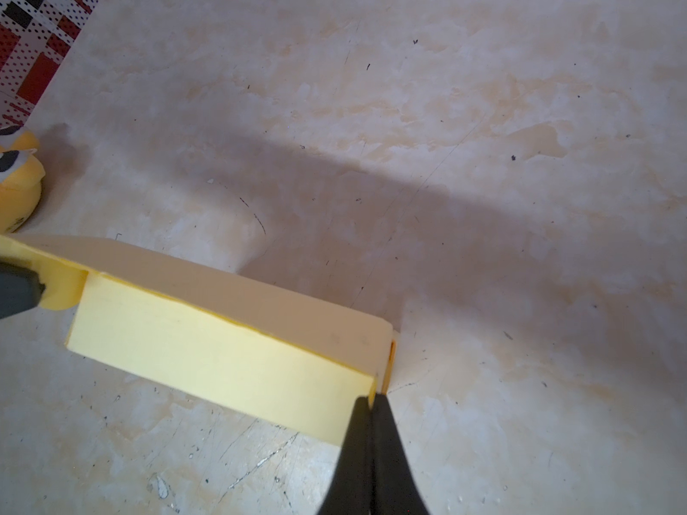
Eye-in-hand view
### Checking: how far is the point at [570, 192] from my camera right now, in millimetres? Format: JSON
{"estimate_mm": 198}

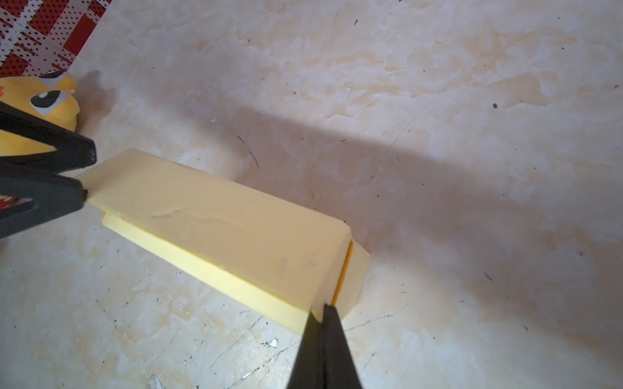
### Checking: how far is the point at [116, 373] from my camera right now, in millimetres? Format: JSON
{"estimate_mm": 244}

